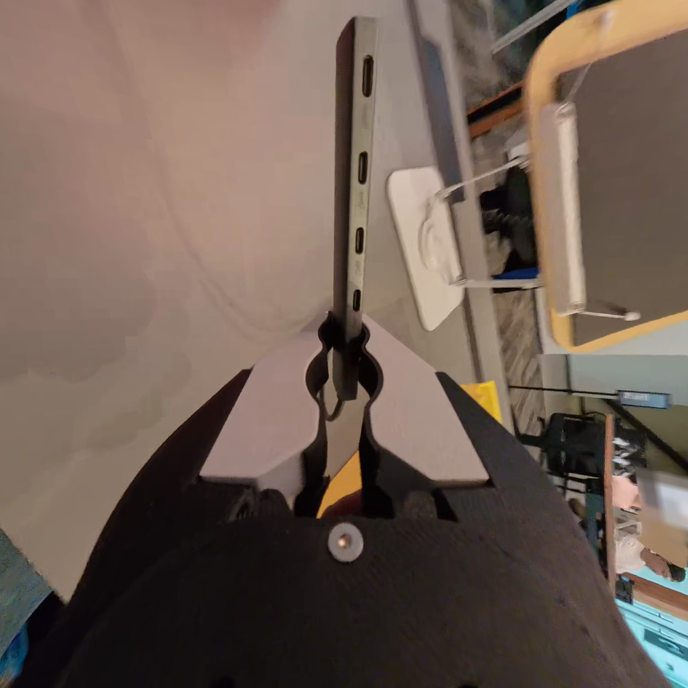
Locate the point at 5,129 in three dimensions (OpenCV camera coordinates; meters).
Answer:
(-0.160, -0.102, 0.137)

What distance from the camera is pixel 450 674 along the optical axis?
3.7 centimetres

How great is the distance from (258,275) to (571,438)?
326.6 centimetres

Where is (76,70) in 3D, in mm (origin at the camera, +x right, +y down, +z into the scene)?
(-144, -147, 155)

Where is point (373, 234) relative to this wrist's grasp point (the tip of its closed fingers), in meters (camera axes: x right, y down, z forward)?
(0.035, -0.117, 0.194)

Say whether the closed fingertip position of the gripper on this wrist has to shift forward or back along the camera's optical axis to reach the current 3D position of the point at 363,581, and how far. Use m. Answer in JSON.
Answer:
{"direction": "back", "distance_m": 0.107}

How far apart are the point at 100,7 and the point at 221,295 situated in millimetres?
169

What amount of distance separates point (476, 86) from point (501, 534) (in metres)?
3.72

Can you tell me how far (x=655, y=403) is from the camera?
2.37 m

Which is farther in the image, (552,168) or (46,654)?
(552,168)

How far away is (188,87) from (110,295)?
0.15m

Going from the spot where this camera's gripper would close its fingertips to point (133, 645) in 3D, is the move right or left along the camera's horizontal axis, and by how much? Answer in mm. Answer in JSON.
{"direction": "left", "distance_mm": 29}

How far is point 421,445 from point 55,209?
0.680 ft

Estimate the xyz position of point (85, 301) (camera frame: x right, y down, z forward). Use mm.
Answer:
(-140, -23, 156)

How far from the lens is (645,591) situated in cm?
295.6

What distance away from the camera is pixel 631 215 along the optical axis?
312mm

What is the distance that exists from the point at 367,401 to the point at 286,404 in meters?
0.26

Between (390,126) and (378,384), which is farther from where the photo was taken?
(390,126)

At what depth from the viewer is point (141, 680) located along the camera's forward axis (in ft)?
0.12

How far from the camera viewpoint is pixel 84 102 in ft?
0.52

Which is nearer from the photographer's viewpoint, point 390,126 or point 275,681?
point 275,681

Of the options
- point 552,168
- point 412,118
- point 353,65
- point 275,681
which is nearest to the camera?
point 275,681

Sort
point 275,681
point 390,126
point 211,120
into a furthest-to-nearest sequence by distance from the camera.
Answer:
point 390,126
point 211,120
point 275,681

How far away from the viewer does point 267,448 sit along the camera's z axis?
70 mm

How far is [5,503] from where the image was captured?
0.13 m

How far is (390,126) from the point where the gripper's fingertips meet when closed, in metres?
0.36

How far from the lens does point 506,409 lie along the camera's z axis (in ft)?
2.42
